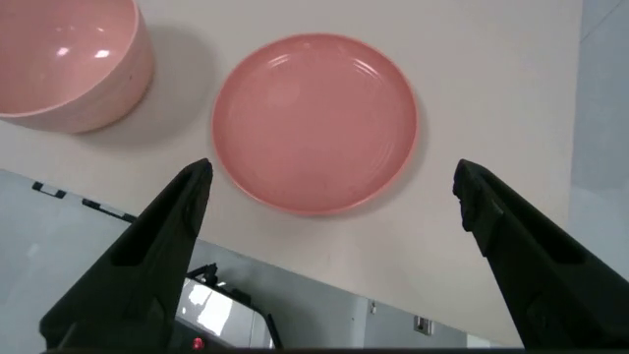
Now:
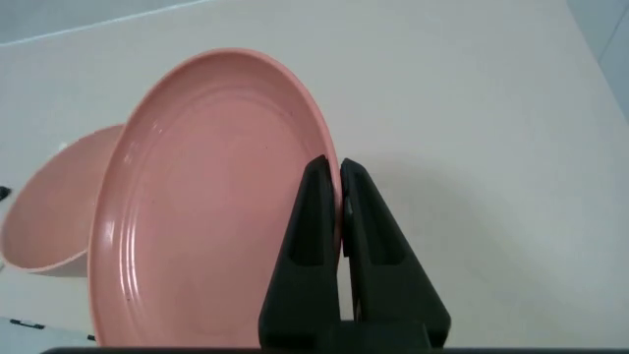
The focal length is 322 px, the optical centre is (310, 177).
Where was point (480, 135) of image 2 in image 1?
[455, 83]
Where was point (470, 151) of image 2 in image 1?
[441, 97]
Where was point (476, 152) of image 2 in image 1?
[446, 99]
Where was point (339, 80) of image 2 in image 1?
out of view
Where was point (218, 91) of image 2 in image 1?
out of view
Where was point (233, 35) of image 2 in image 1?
out of view
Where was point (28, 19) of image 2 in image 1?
out of view
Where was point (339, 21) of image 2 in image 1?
out of view
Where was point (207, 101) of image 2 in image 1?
out of view
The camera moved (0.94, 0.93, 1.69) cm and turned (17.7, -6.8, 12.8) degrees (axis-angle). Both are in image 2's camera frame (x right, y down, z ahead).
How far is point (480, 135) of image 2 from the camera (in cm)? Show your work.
Same point in image 1: (455, 83)
Lens distortion: small
Corrected for the turn = (455, 83) rotated by (-17.7, 6.8, -12.8) degrees = (480, 148)
Parallax in y = 148 - 135 = 13 px
Pixels from centre = 148 - 177 = -29 px
Depth = (focal length · move down - pixels from centre · move ahead) / parallax = (322 · 0.93 - (-29) · 1.69) / 13 = (299.46 - (-49.01)) / 13 = 348.47 / 13 = 26.8 cm
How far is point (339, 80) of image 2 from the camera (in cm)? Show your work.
Same point in image 1: out of view, so can't triangulate
Depth by eye ≈ 37.6 cm
